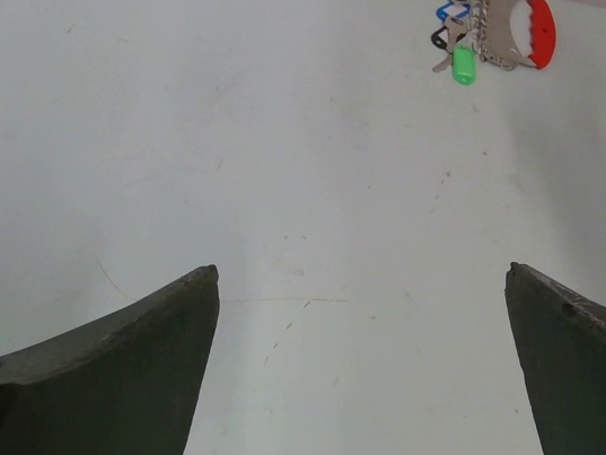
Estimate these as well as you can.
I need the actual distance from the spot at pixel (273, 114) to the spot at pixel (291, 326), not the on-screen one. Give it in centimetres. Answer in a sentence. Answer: I get 17.7 centimeters.
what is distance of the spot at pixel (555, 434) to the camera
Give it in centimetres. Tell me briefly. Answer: Around 10.5 centimeters.
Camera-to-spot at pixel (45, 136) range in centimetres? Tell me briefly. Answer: 37.0 centimeters.
